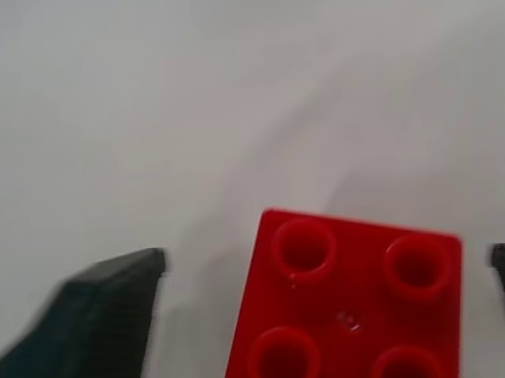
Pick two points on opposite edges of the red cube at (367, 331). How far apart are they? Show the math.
Physical size: about 4.0 cm
Opposite edges: (240, 311), (459, 347)
Size in pixels = sqrt((459 - 240)^2 + (347 - 311)^2) = 222 px
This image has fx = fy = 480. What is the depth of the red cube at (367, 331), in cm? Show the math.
Distance = focal length * physical size / size in pixels = 480 * 4.0 / 222 = 8.6 cm
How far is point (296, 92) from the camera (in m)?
0.143
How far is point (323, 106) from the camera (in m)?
0.141
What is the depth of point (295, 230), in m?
0.090
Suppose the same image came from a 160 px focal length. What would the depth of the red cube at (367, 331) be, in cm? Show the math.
Distance = focal length * physical size / size in pixels = 160 * 4.0 / 222 = 2.9 cm
